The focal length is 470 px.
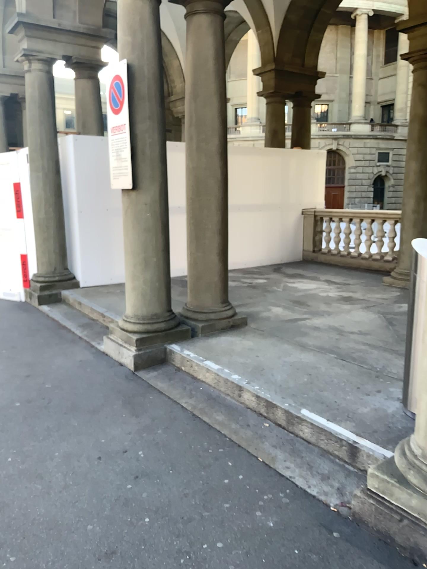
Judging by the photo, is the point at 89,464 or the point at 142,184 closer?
the point at 89,464

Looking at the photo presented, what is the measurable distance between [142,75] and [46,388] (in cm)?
268

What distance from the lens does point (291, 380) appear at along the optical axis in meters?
3.44

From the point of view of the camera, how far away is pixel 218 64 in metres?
4.36

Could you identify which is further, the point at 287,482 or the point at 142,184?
the point at 142,184

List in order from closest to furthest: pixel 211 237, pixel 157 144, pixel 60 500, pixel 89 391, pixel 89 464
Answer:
pixel 60 500
pixel 89 464
pixel 89 391
pixel 157 144
pixel 211 237

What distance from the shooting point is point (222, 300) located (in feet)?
15.6

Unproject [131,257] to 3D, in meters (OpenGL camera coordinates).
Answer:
(-0.74, 0.18, -4.29)

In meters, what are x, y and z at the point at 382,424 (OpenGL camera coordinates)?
(0.98, -0.85, -2.74)

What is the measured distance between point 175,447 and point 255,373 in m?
0.97

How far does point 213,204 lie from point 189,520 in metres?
2.95

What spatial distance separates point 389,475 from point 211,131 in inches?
131

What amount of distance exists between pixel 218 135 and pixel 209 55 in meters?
0.70

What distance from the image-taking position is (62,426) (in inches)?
124

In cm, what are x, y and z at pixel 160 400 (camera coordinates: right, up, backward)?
(-39, -90, -350)

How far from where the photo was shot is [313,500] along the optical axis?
2330 millimetres

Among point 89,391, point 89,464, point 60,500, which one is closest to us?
point 60,500

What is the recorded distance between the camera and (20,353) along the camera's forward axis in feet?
15.1

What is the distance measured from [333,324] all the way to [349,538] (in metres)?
2.80

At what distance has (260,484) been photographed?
8.12 feet

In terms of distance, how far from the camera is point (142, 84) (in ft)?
13.1

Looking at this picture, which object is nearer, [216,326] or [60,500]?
[60,500]

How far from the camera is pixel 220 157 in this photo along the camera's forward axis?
4504mm
